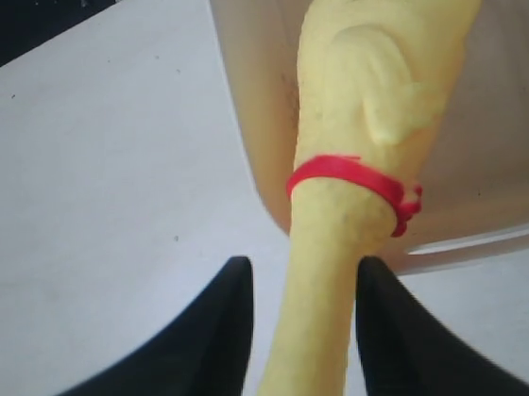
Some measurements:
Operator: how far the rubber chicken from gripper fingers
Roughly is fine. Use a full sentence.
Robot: Measured from the fingertips, the rubber chicken is 0.10 meters away.
